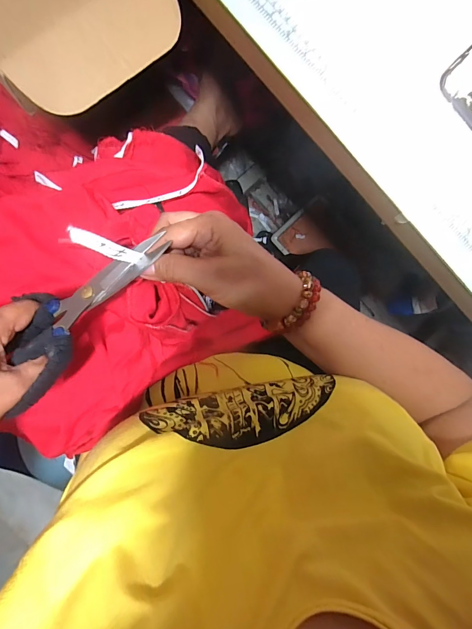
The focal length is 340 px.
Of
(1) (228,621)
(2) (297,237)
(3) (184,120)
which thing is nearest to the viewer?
(1) (228,621)

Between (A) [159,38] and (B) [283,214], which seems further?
(B) [283,214]

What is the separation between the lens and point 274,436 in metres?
0.243

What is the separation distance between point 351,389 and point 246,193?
0.840m

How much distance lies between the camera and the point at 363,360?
0.947 feet

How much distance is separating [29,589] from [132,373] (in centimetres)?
18.7

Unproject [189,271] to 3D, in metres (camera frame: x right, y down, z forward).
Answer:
(-0.033, -0.030, 0.240)

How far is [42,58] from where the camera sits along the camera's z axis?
0.328m

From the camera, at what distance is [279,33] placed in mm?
344

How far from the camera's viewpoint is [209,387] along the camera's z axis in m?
0.373

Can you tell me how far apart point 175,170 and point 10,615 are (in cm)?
40.3

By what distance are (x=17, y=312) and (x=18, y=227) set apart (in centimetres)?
14.4

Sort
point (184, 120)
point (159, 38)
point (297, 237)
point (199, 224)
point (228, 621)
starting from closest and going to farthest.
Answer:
point (228, 621), point (199, 224), point (159, 38), point (184, 120), point (297, 237)

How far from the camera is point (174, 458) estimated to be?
0.704 ft

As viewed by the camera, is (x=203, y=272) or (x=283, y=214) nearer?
(x=203, y=272)

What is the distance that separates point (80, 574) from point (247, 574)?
90 millimetres

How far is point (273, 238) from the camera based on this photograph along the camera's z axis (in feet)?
3.355

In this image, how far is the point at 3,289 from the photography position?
35.4 cm

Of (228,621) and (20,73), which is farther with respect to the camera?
(20,73)

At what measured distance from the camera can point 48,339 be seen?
0.816 ft

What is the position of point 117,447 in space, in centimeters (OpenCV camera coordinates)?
(-7.8, 8.8, 22.5)

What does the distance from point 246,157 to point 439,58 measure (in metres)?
0.740

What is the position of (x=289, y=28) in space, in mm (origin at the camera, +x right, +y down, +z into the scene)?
(54, -288, 343)
